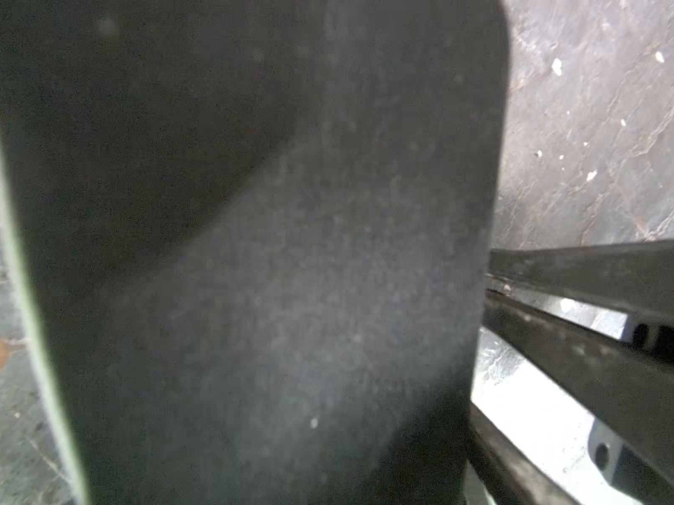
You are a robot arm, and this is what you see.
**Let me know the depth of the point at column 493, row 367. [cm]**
Approx. 13.4 cm.

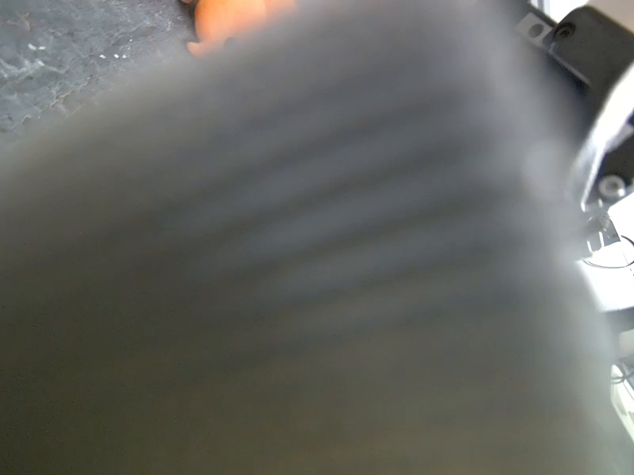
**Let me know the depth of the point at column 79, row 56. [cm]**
Approx. 23.0 cm.

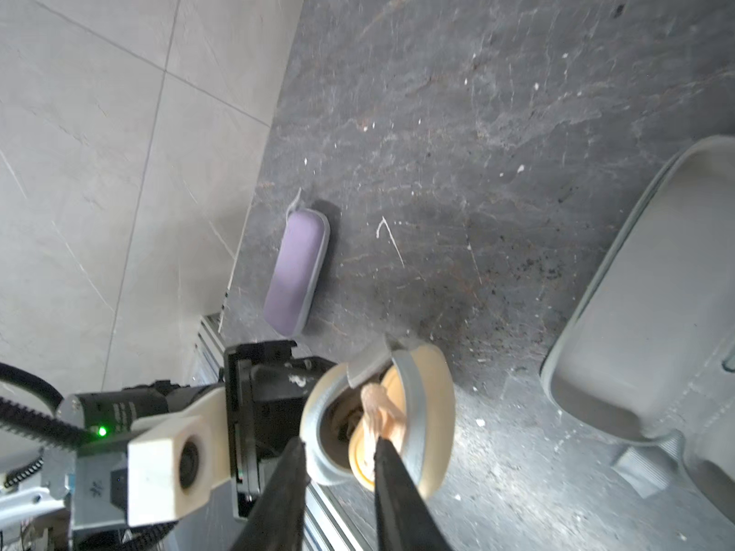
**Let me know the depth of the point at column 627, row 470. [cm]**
Approx. 23.1 cm.

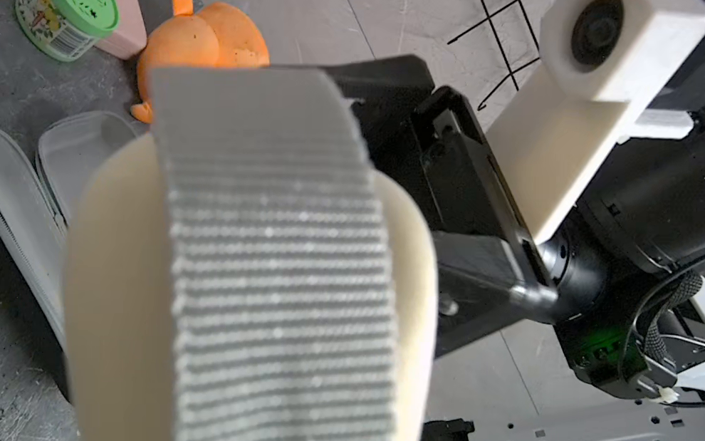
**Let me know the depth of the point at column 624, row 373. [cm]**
Approx. 27.0 cm.

